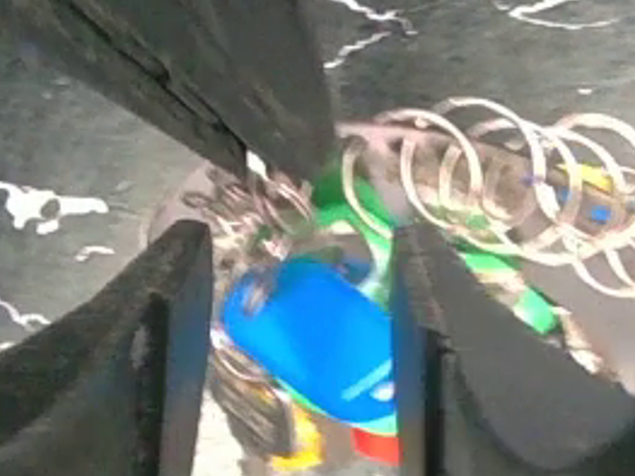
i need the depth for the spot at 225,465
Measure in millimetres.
270 millimetres
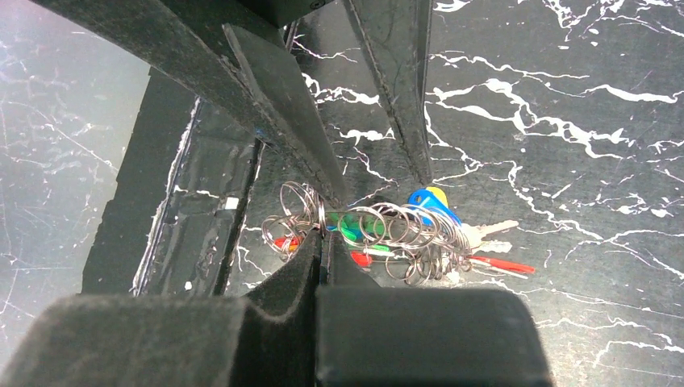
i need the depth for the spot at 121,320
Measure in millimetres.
32 millimetres
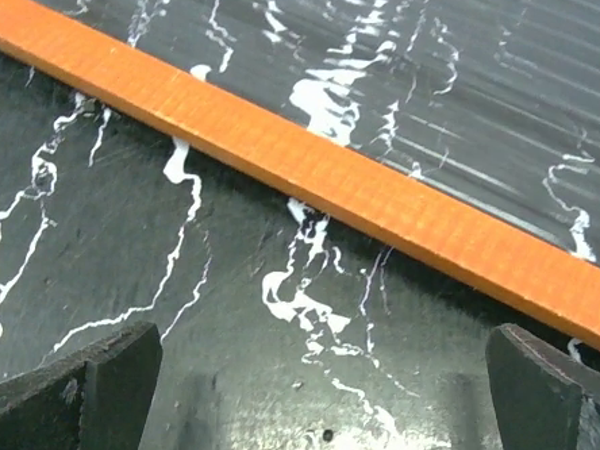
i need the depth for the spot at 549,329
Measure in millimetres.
176 millimetres
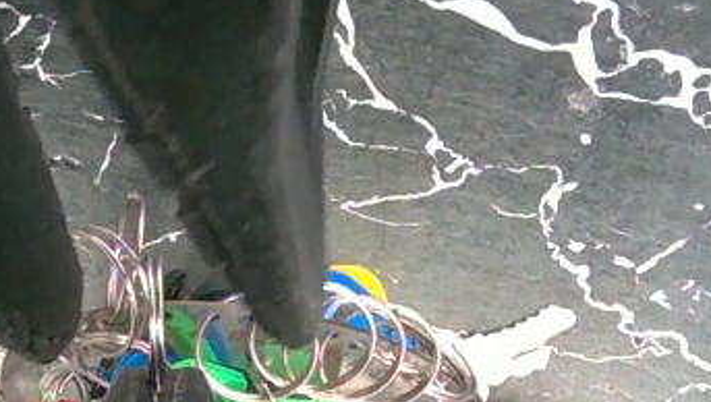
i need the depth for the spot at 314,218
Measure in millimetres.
88 millimetres
